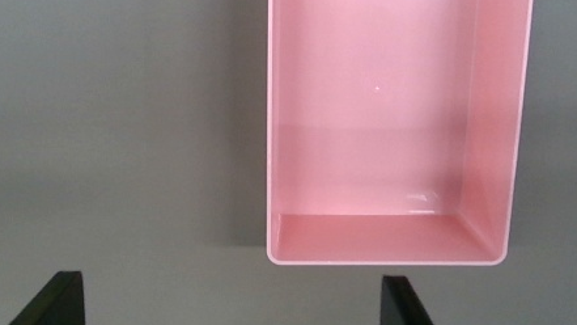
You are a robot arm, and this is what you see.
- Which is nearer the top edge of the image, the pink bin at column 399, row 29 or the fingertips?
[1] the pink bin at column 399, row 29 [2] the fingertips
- 1
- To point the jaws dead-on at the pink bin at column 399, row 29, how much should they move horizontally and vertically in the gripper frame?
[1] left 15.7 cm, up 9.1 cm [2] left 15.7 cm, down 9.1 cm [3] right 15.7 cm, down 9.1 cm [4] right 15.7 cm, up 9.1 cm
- 4
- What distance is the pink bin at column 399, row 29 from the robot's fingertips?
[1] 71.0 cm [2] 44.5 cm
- 2
